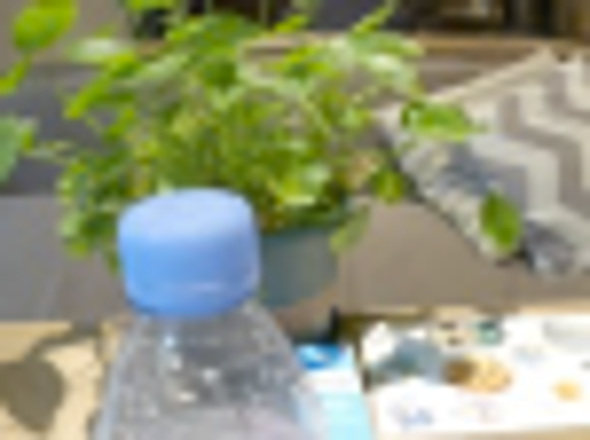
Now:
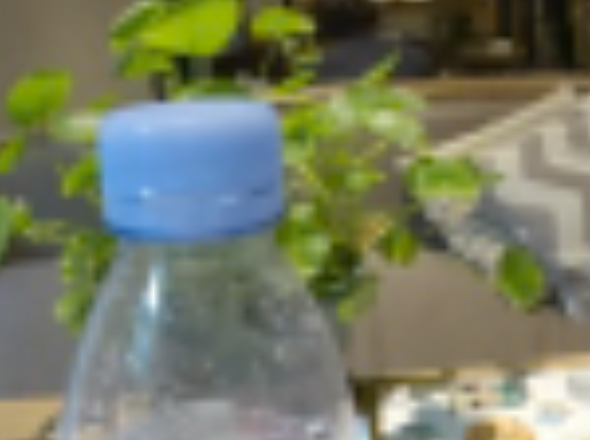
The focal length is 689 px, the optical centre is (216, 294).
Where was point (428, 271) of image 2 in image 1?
[404, 217]
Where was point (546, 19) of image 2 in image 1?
out of view
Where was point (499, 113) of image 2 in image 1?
[477, 72]
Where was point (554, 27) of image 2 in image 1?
out of view
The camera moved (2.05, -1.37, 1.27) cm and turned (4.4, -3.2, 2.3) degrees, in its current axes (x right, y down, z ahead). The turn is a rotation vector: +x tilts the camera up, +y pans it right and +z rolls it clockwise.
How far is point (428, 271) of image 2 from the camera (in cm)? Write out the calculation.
In image 1: (404, 217)
Lens distortion: too large to triangulate
Estimated depth ≈ 125.4 cm
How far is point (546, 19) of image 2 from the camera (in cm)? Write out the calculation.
In image 1: out of view, so can't triangulate
Estimated depth ≈ 538.3 cm
